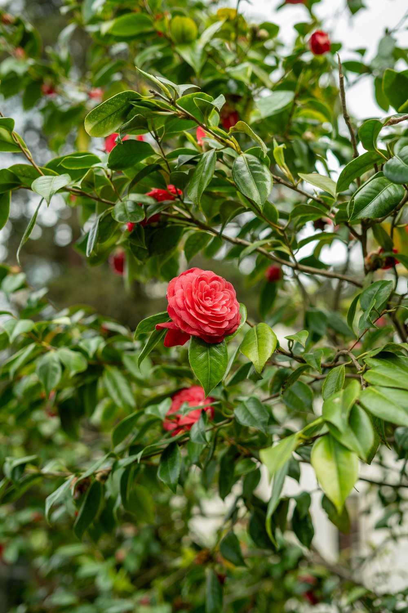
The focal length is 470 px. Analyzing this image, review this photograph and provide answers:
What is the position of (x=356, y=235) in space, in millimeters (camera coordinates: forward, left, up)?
(745, -244, 113)

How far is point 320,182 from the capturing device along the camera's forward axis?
2.10 feet

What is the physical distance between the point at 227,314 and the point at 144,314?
147 inches

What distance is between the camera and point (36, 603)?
6.12 ft

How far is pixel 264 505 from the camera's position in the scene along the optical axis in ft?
3.00

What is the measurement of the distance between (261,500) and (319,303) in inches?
27.4

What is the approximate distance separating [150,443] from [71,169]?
1.57ft

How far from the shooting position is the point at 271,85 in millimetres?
1019

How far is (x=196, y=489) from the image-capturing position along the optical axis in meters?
2.01

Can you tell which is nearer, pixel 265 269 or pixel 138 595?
pixel 265 269

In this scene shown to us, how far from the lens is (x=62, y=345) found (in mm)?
998

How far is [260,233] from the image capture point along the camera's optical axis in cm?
97

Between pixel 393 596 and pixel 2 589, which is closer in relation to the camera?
pixel 393 596

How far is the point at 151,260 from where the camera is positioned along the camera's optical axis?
37.3 inches

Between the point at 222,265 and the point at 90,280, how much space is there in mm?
1257

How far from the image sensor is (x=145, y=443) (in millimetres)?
830

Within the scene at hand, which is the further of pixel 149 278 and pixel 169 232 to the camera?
pixel 149 278

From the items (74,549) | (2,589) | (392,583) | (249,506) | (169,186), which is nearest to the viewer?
(169,186)

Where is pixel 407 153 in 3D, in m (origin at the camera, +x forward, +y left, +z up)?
(0.51, -0.22, 0.17)

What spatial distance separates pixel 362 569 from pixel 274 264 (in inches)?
48.1

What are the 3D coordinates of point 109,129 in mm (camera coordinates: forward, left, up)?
(589, 119, 223)

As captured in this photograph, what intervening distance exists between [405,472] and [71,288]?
3801mm

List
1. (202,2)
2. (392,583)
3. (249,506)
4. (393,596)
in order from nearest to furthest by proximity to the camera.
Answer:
(249,506), (393,596), (202,2), (392,583)
